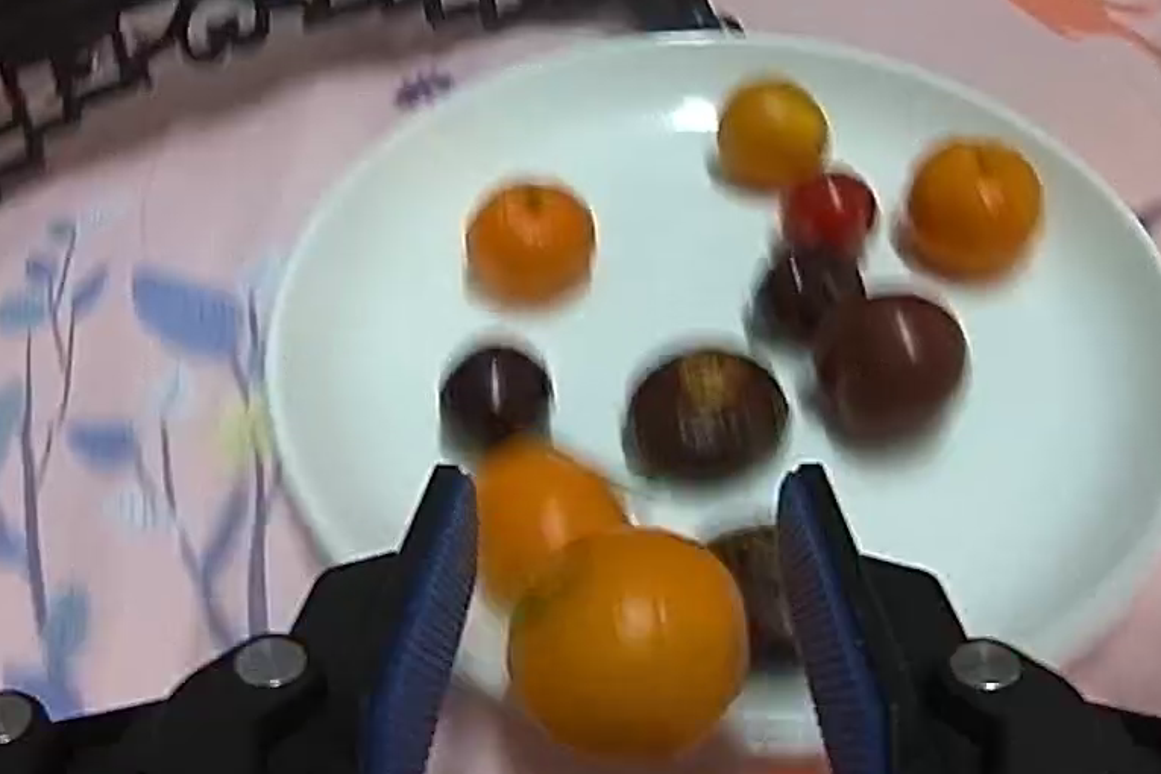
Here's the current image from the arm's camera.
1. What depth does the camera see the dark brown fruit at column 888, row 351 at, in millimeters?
222 millimeters
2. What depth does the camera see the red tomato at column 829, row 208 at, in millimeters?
273 millimeters
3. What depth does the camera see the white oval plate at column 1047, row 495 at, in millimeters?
220 millimeters
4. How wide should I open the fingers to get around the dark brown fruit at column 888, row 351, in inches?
1.5 inches
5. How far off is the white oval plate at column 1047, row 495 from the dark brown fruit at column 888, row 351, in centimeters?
6.0 centimeters
